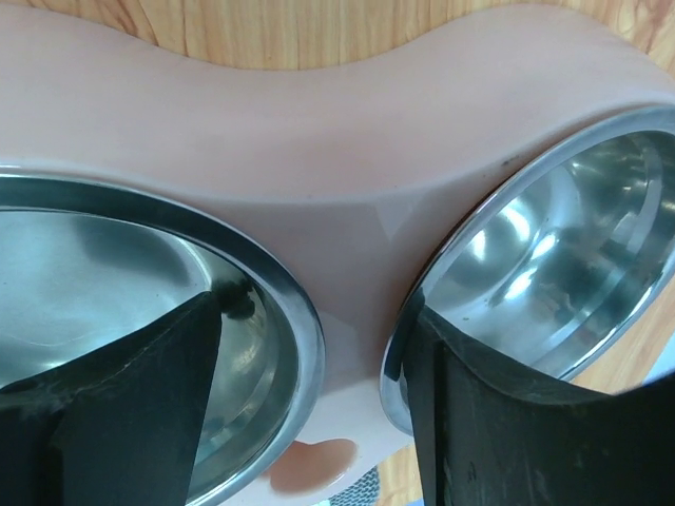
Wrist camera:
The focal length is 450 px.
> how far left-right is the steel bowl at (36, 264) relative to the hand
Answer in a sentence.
Compared with the fingertips, the steel bowl at (36, 264) sits off to the side by 7.0 cm to the left.
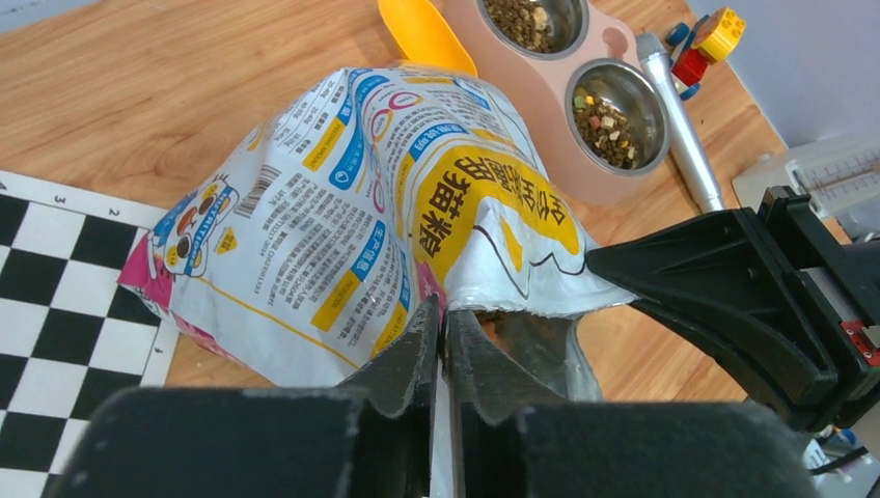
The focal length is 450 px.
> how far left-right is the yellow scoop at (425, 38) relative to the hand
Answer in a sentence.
Compared with the fingertips, the yellow scoop at (425, 38) sits off to the side by 2.1 cm to the left.
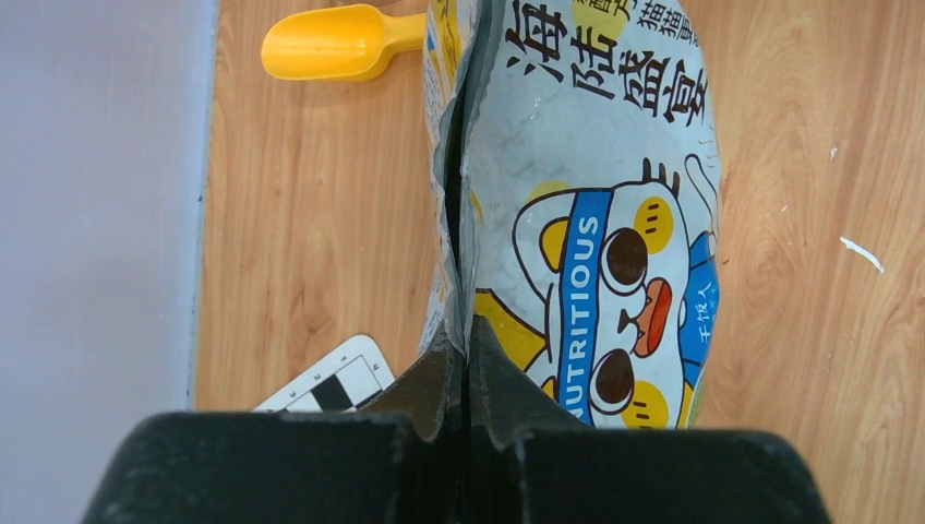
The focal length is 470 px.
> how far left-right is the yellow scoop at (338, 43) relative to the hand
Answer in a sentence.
Compared with the fingertips, the yellow scoop at (338, 43) sits off to the side by 11.1 cm to the left.
